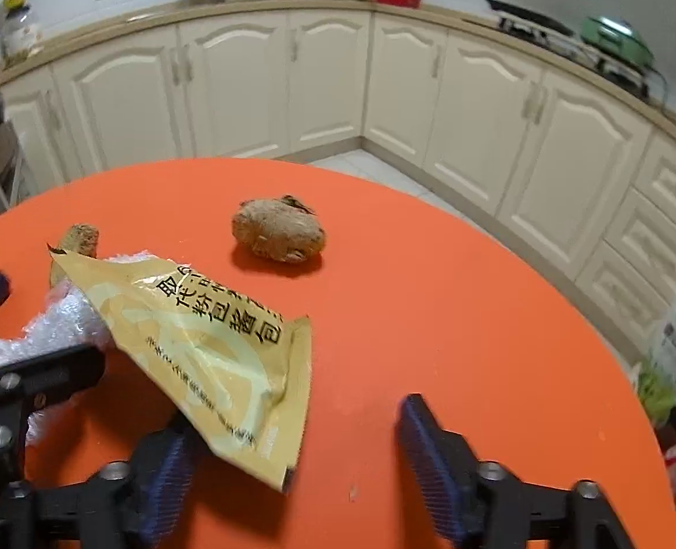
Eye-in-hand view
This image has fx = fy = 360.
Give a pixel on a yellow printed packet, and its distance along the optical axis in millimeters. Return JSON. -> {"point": [200, 342], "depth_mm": 94}
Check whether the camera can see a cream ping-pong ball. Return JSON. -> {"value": false}
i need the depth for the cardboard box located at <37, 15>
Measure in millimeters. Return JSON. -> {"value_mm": null}
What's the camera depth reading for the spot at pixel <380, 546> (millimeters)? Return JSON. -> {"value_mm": 88}
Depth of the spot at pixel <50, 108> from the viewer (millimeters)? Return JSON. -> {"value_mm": 764}
